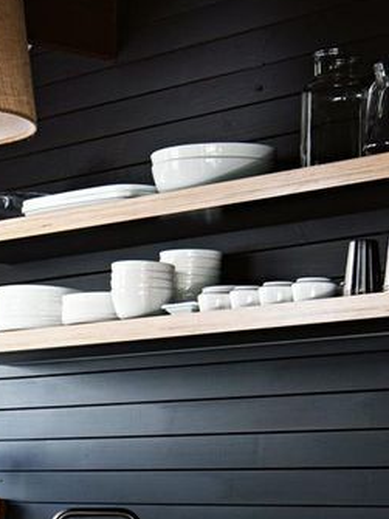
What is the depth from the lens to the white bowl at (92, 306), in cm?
430.1
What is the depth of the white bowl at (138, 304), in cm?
414.1
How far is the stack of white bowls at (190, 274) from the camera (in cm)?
415.2
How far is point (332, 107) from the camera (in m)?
3.758
